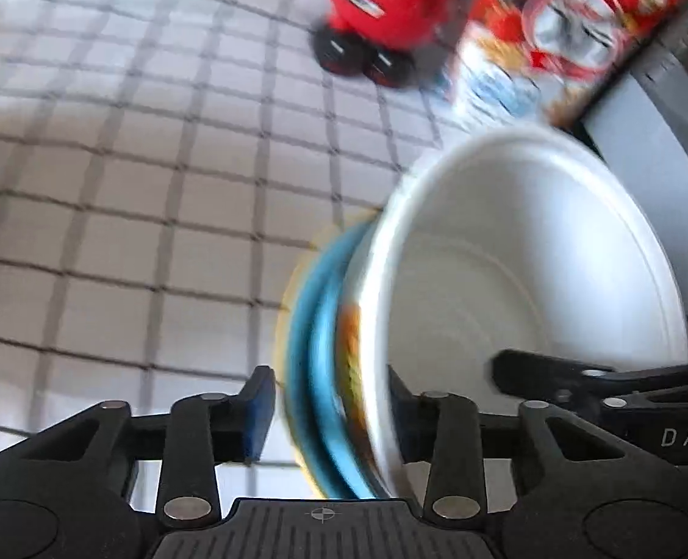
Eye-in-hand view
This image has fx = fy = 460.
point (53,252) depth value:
8 in
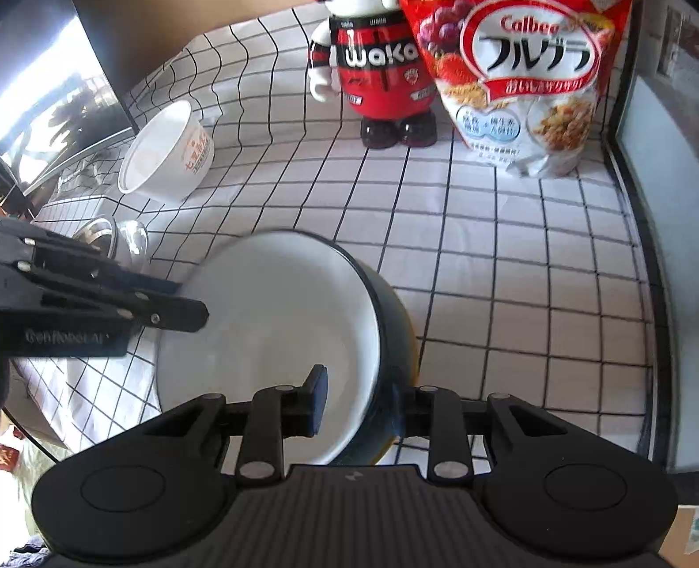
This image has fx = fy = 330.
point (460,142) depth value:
13 in
